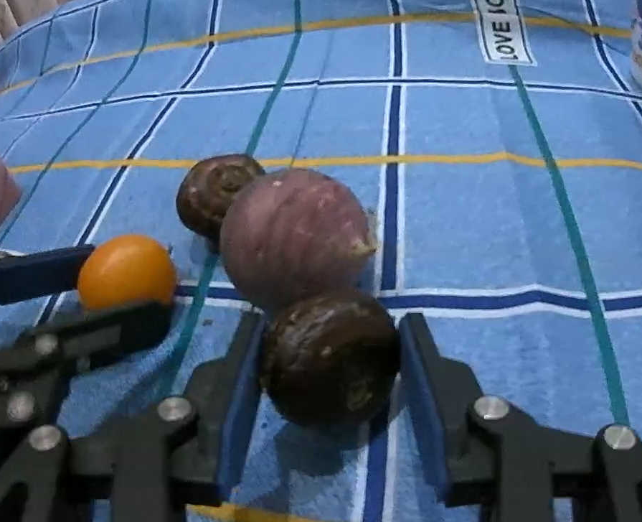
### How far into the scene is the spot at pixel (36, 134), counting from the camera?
Around 29.8 centimetres.

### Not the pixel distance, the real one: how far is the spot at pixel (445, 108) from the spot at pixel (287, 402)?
Around 18.3 centimetres.

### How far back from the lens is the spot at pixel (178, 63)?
Around 32.1 centimetres.

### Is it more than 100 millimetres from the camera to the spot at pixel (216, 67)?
Yes.

